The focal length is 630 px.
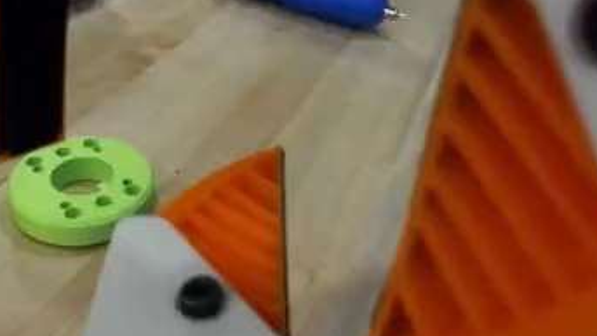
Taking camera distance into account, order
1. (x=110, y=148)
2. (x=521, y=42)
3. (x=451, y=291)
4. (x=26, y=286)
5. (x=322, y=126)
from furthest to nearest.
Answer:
(x=322, y=126) → (x=110, y=148) → (x=26, y=286) → (x=451, y=291) → (x=521, y=42)

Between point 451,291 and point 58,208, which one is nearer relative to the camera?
point 451,291

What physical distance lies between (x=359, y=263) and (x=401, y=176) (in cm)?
9.7

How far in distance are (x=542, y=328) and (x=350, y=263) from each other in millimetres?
283

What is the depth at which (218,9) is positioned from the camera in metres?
0.653

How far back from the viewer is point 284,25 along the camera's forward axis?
64.0 centimetres

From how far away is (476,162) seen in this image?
10.7 cm

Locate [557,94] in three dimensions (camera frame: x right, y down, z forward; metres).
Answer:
(0.039, -0.011, 0.097)

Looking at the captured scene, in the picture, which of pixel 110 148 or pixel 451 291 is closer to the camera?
pixel 451 291

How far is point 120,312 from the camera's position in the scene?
11.4cm

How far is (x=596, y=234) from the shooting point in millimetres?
101

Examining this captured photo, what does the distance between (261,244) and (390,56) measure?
509mm

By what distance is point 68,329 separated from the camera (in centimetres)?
32.9

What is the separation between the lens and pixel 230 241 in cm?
12.9

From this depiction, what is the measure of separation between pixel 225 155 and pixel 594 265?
0.370m

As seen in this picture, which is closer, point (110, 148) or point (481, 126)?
point (481, 126)

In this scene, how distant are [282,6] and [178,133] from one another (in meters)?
0.248

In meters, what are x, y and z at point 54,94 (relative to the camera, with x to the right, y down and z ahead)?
(-0.068, -0.020, 0.175)

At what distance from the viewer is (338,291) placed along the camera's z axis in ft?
1.221

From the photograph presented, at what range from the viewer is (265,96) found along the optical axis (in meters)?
0.530

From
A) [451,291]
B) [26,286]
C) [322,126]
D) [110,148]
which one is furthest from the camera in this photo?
[322,126]

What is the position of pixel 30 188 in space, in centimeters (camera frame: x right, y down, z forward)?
(-16.2, 1.3, 37.9)

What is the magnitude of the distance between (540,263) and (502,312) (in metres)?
0.014
